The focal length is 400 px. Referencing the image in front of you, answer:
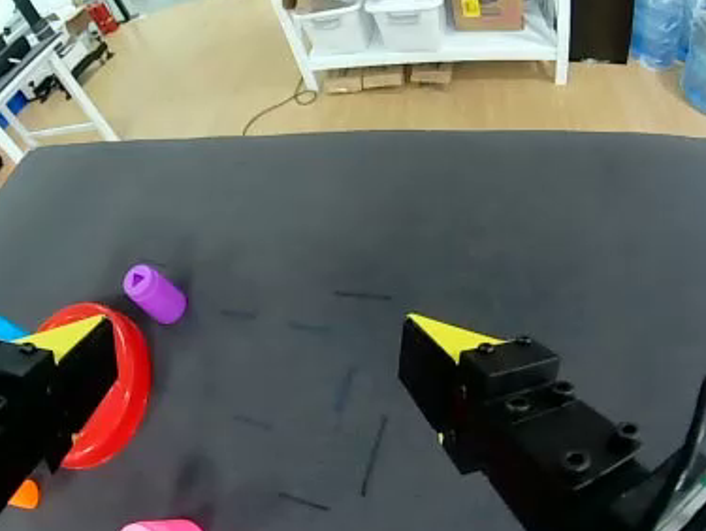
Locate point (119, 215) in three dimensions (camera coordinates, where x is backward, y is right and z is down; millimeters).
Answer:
(-429, -285, -53)

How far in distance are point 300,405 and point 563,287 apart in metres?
0.213

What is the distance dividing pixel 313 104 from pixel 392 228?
1.404 metres

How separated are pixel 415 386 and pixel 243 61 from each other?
2.253 m

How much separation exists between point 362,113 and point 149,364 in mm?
1336

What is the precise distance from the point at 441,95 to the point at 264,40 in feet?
4.147

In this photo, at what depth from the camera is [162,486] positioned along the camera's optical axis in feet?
0.839

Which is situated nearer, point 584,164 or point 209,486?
point 209,486

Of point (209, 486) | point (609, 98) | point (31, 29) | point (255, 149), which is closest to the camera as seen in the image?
point (209, 486)

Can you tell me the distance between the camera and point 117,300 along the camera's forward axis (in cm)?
36.2

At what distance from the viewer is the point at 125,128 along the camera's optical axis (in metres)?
1.930

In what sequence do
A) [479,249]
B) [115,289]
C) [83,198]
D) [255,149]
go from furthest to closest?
[83,198] > [255,149] > [115,289] > [479,249]

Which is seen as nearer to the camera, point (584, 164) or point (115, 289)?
point (584, 164)

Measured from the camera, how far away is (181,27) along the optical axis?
2577 mm

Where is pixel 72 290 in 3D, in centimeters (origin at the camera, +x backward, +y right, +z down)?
(-38.0, -31.8, 4.5)

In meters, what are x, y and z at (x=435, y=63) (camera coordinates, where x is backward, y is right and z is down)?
(-1.400, 0.356, -0.766)

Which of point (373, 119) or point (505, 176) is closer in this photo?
point (505, 176)

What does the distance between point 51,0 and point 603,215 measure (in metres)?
5.170

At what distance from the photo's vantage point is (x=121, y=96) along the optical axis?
2183mm

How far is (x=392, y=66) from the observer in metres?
1.442

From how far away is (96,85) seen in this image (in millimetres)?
2467

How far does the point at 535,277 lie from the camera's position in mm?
287

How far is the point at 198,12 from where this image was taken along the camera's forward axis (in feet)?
8.732
